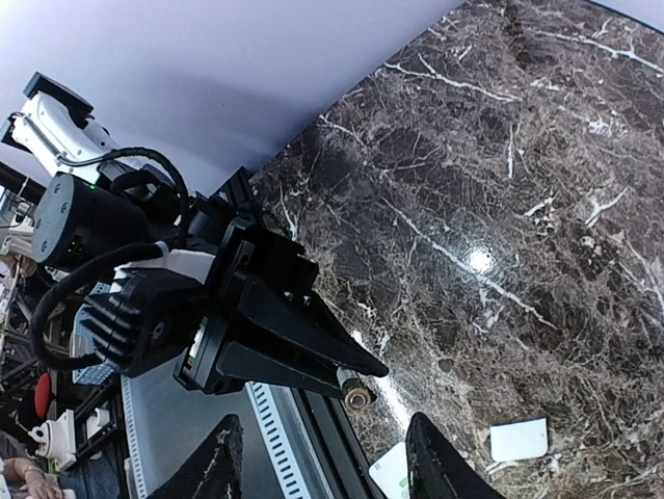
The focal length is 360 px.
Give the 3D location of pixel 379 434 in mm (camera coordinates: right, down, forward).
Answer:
(53, 201, 351)

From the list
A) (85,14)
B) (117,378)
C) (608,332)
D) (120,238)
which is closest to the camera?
(120,238)

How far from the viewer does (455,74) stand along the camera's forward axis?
0.50 metres

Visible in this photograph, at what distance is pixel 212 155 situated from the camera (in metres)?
0.67

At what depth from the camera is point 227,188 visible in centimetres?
71.4

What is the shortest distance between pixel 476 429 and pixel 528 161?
0.31 metres

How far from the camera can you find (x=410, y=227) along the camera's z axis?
439 millimetres

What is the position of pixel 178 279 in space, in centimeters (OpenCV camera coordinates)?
(-6.0, 1.1, 12.9)

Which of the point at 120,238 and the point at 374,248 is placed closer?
the point at 120,238

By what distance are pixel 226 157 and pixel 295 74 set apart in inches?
8.53

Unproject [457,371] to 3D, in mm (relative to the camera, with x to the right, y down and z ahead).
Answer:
(130, 125, 337)

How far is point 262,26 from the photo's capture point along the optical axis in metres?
0.53

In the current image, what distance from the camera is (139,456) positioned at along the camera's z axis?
0.54m

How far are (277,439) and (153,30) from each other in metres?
0.64

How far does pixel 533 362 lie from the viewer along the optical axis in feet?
0.98

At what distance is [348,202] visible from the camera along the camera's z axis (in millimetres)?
513

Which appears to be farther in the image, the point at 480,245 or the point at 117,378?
the point at 117,378

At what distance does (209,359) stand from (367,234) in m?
0.33

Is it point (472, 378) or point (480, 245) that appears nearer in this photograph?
point (472, 378)

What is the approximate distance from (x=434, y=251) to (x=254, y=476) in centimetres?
37.6

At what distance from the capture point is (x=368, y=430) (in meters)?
0.36

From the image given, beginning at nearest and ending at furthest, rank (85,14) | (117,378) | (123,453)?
(85,14) < (123,453) < (117,378)

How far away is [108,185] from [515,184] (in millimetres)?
427
